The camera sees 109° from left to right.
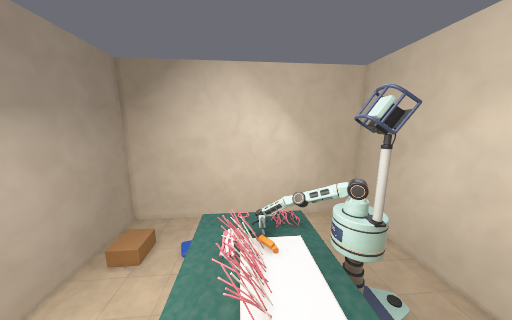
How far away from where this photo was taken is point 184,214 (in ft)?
10.686

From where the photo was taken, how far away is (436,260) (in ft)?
6.598

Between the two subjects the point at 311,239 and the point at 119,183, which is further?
the point at 119,183

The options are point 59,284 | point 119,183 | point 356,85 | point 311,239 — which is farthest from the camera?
point 356,85

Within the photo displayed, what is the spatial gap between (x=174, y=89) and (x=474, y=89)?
3.500 m

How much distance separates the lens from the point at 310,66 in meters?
2.990

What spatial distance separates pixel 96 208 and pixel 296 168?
9.687 feet

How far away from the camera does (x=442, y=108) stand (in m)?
1.930

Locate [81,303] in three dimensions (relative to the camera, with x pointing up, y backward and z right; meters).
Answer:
(-1.315, -1.685, -1.599)

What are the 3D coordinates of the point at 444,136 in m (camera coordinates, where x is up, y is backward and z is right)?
(0.245, -1.915, 1.963)

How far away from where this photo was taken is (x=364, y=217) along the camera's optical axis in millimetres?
1205

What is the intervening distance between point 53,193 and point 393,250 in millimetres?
3937

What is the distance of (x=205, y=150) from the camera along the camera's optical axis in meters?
3.086

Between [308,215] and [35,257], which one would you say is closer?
[35,257]

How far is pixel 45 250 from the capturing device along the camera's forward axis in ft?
5.677

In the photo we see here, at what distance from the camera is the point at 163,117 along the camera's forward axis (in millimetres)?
2934

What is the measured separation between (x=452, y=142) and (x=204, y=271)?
2539 mm

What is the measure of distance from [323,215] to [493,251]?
197.0 cm

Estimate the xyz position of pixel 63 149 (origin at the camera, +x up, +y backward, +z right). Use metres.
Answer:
(0.110, -1.921, -2.011)

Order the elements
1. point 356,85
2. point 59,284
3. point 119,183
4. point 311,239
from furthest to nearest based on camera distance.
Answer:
1. point 356,85
2. point 119,183
3. point 59,284
4. point 311,239

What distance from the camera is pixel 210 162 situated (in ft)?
10.270

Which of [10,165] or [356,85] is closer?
[10,165]

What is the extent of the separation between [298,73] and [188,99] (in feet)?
5.973
